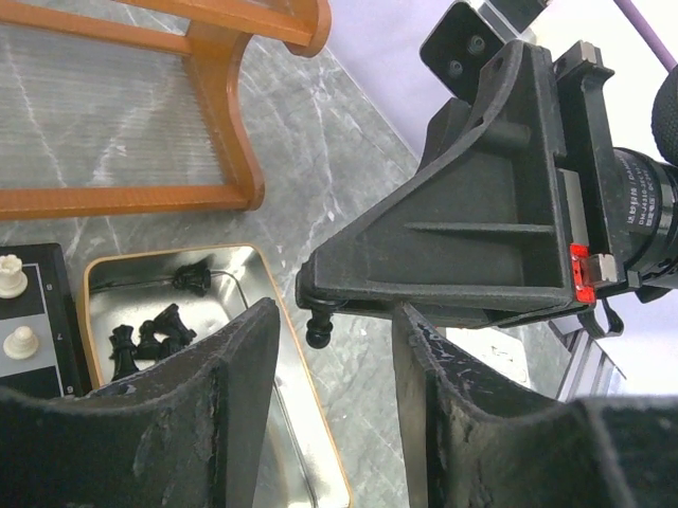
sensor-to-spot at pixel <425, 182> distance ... 0.151 meters
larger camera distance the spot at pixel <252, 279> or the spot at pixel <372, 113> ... the spot at pixel <372, 113>
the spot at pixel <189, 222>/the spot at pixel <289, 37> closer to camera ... the spot at pixel <289, 37>
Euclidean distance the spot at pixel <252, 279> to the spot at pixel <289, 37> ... 0.171 meters
